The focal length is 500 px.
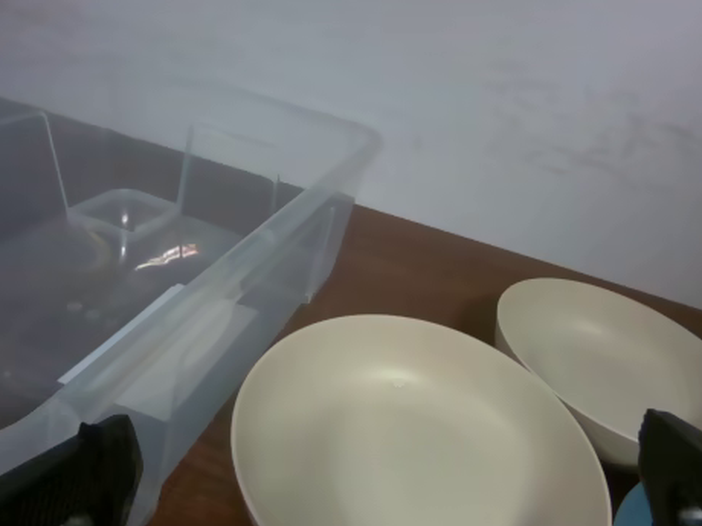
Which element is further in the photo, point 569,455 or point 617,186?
point 617,186

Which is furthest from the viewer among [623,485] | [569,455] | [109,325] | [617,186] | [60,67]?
[617,186]

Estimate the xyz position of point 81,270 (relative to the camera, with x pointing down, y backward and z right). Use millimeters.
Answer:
(6, -404, -214)

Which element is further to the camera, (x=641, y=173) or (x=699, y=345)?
(x=641, y=173)

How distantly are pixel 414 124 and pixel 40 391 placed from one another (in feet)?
1.47

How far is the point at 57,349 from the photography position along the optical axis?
12.91 inches

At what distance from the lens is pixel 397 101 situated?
0.57 meters

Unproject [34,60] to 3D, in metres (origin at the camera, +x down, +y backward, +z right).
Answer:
(-0.269, -0.673, -0.419)

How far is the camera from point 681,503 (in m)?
0.07

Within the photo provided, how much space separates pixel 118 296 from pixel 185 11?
0.38m

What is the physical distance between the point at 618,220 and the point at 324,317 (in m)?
0.38

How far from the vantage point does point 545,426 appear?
305 mm

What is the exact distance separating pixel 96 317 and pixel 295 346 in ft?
0.51

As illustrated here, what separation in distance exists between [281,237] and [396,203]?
1.222 ft

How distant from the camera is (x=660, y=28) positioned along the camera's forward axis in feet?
1.55

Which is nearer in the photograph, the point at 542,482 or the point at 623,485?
the point at 542,482

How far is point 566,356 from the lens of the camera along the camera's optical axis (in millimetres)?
440

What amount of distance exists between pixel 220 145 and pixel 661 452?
1.514 feet

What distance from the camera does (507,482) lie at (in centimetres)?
30.7

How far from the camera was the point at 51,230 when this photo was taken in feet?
1.44

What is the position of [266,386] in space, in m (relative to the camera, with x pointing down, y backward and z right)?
(0.071, -0.289, -0.048)

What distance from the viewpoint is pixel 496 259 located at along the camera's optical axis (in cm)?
58.5

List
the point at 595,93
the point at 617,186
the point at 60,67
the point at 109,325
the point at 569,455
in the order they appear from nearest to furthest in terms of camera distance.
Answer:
1. the point at 569,455
2. the point at 109,325
3. the point at 60,67
4. the point at 595,93
5. the point at 617,186
